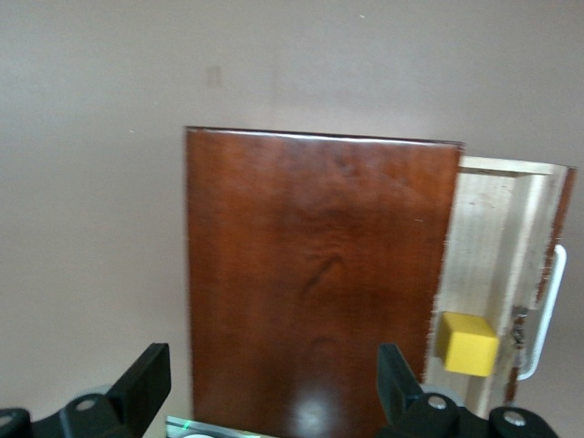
Q: How far must you still advance to be level with the block near (467,342) (centimetres)?
A: 20.7 centimeters.
Q: Is the gripper to the left of the block near (467,342) in the image?
A: yes
